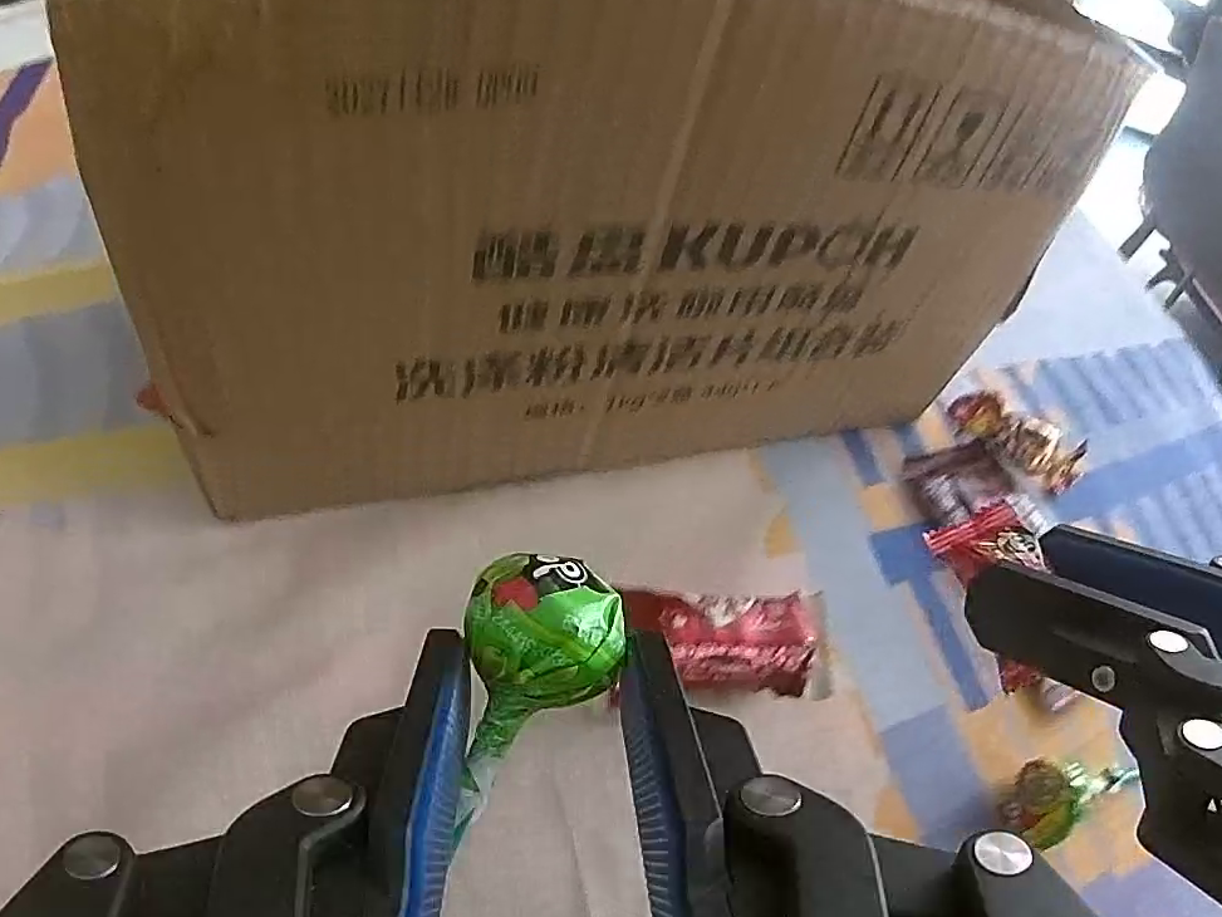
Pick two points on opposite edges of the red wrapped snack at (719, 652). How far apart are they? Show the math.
True size ≈ 2.3 cm
Opposite edges: (718, 690), (721, 597)
Size in pixels = √((721 - 718)² + (690 - 597)²) = 93 px
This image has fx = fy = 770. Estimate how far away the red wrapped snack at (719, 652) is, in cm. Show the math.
Depth = focal length × true size / size in pixels = 770 × 2.3 / 93 = 19.0 cm
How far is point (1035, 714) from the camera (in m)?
0.188
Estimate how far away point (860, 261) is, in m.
0.163
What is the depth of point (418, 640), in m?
0.186
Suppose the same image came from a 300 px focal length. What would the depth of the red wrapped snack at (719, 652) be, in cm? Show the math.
Depth = focal length × true size / size in pixels = 300 × 2.3 / 93 = 7.4 cm
